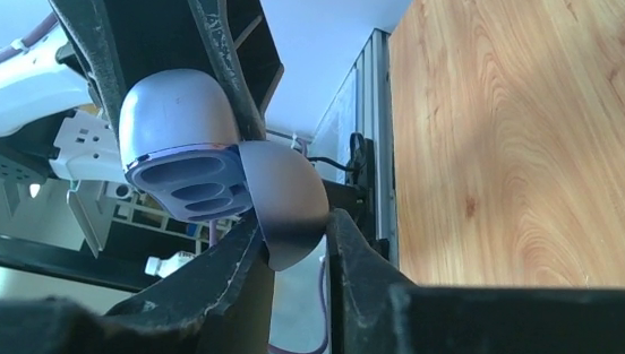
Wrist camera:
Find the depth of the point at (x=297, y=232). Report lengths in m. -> approximately 0.113 meters
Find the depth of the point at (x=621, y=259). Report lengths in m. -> approximately 0.238 meters
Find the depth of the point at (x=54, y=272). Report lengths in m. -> approximately 4.028 meters
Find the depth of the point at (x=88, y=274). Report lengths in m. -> approximately 4.080 meters
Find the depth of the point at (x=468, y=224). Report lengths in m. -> approximately 0.373 meters
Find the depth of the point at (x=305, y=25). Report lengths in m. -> approximately 0.745 meters
